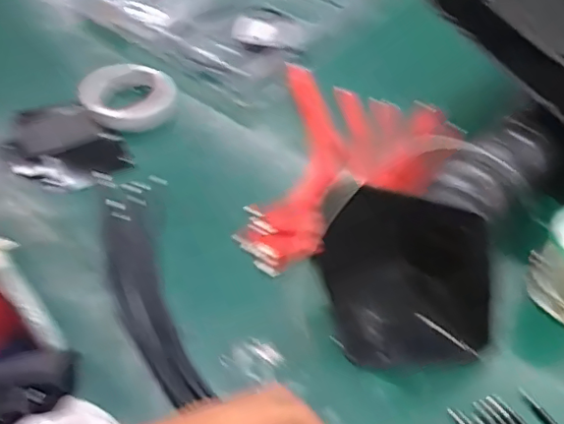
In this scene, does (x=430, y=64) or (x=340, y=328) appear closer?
(x=340, y=328)

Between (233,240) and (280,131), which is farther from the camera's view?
(280,131)

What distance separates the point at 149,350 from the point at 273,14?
0.49 metres

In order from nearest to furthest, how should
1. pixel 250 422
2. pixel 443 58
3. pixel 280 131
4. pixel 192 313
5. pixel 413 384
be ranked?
pixel 250 422
pixel 413 384
pixel 192 313
pixel 280 131
pixel 443 58

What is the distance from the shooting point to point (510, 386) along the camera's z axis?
17.28 inches

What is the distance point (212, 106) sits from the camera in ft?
2.17

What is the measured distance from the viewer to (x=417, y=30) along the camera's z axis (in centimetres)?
69.9

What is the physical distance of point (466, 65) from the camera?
774 millimetres

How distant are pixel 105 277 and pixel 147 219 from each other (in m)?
0.08

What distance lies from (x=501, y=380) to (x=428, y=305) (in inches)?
3.00

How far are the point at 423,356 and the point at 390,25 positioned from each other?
1.395 ft

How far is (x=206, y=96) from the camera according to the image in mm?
664

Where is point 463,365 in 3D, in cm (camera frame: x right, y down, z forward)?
(14.0, 11.9, 44.5)

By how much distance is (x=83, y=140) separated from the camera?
2.059ft

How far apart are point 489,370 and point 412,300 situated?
0.08 meters

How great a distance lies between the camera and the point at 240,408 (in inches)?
14.12

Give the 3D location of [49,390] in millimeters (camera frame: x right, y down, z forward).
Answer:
(-150, 115, 366)

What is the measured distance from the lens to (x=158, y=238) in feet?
1.76

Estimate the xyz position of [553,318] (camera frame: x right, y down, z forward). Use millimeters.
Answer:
(231, 90, 491)

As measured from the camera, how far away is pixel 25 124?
2.094 feet

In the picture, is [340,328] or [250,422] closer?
[250,422]

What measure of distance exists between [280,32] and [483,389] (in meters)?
0.50

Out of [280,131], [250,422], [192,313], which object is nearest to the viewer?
[250,422]
